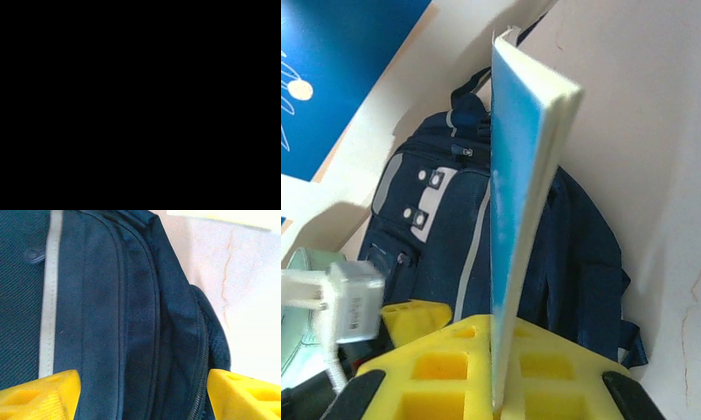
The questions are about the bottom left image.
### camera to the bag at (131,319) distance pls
I'd estimate 14.2 centimetres.

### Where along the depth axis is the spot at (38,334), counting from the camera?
13.1 centimetres.

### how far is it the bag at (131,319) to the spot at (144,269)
About 4.5 centimetres.

